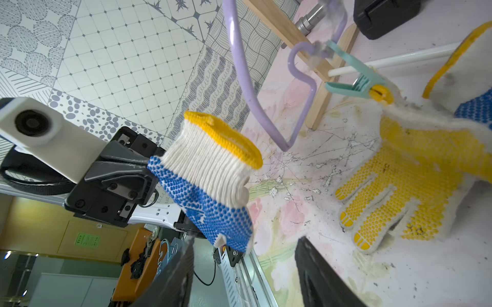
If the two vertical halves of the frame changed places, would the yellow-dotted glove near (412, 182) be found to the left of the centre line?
Yes.

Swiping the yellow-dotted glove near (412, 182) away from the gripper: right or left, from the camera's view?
Right.

